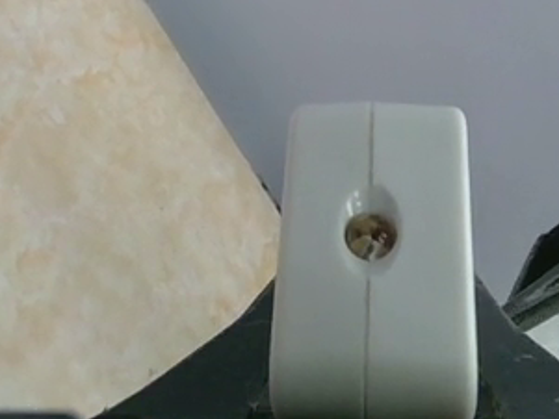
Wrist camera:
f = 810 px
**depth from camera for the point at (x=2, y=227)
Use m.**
0.533 m

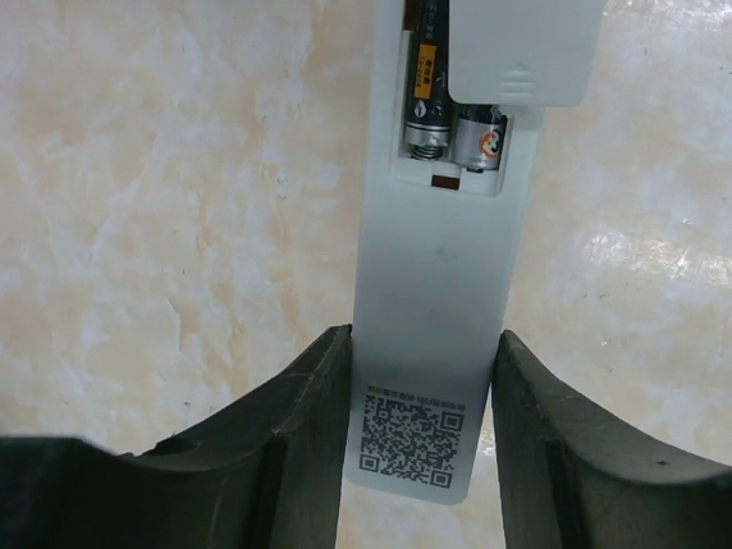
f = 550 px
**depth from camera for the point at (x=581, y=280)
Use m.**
0.219 m

